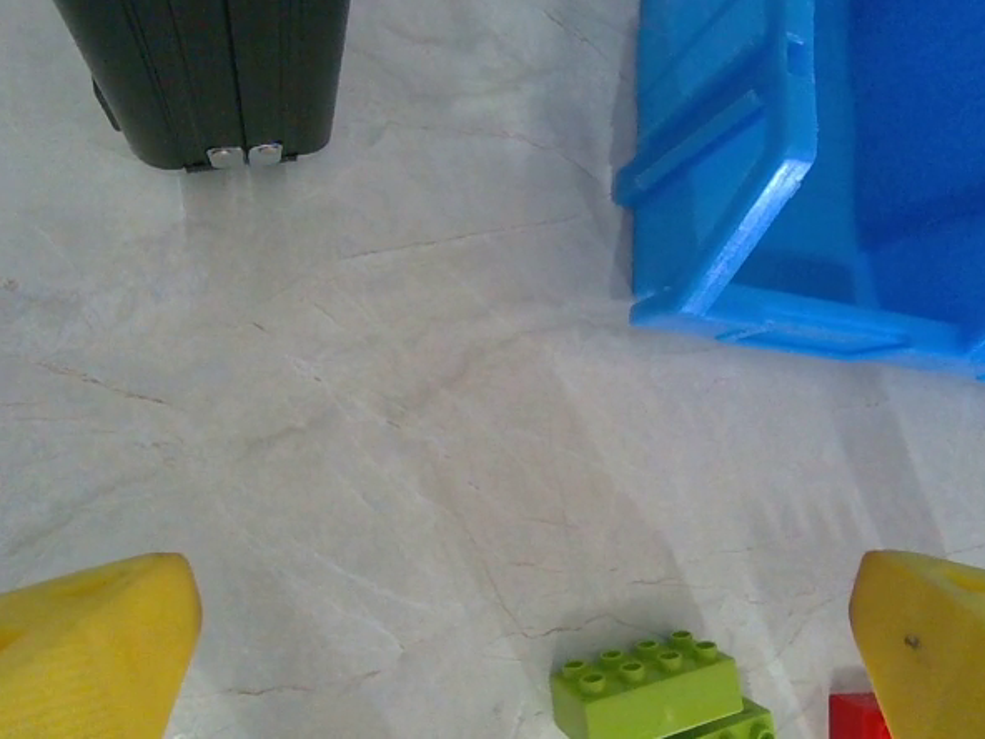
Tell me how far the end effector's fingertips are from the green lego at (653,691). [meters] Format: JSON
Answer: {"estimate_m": 0.170}
